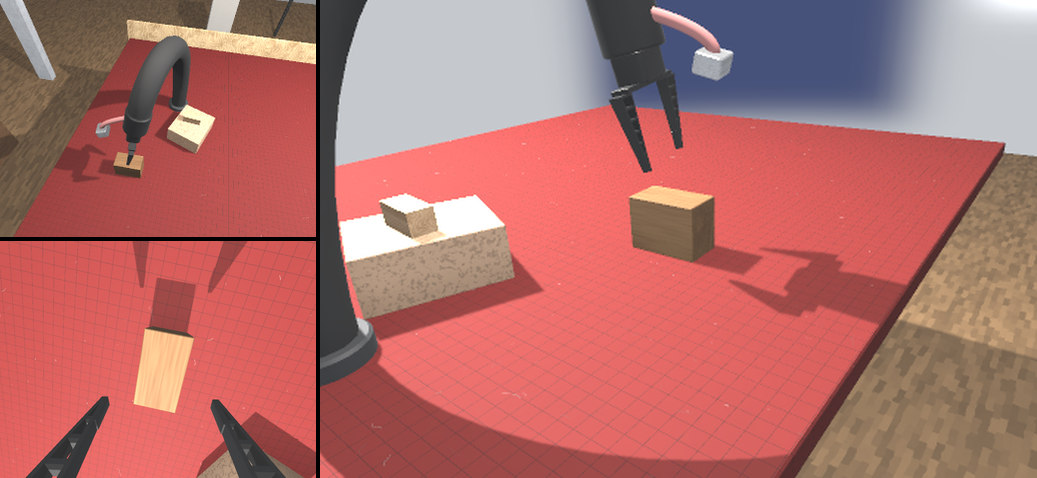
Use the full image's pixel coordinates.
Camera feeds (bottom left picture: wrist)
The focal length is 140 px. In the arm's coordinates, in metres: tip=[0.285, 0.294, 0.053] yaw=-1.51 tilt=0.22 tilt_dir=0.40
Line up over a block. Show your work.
Block: at (162, 368)
Going straight down, the gripper lands at: (163, 379)
Error right in the image: about -0.001 m
Error up in the image: about 0.013 m
Image right, in the arm's axes = (cos(yaw), sin(yaw)) = (cos(-1.51), sin(-1.51)) = (0.061, -0.998)
Image up, in the arm's axes = (-sin(yaw), cos(yaw)) = (0.998, 0.061)
Move = error right * image right + error up * image up = -0.001 * (0.061, -0.998) + 0.013 * (0.998, 0.061) = (0.013, 0.002) m
Goal = tip + move = (0.285, 0.294) + (0.013, 0.002) = (0.298, 0.296) m
Length of the move = sqrt(0.013^2 + 0.002^2) = 0.013 m
Lined up before the move (within 0.02 m)? 0.013 < 0.02, so yes
